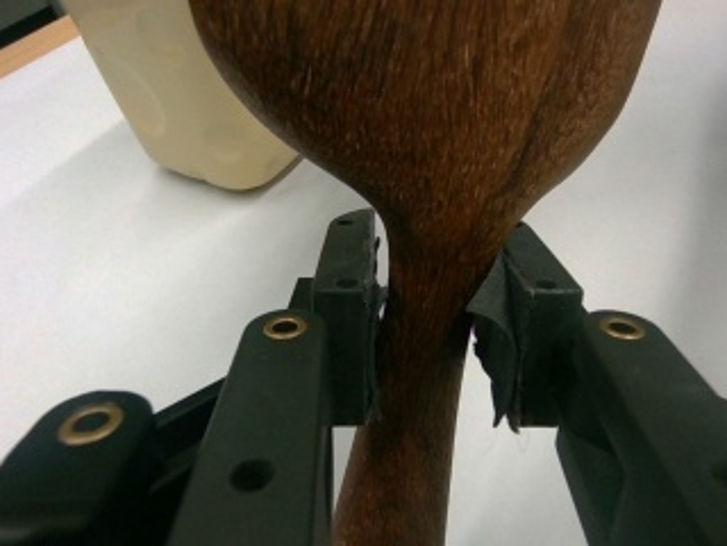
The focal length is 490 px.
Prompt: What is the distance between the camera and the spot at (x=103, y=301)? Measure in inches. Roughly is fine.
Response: roughly 9in

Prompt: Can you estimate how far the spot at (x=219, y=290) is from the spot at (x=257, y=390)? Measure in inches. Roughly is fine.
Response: roughly 6in

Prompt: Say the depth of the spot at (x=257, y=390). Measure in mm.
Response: roughly 64mm

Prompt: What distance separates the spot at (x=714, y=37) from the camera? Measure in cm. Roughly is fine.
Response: roughly 30cm

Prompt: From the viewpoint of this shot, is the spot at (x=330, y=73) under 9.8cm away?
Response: yep

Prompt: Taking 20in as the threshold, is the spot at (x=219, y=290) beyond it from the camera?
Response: nope

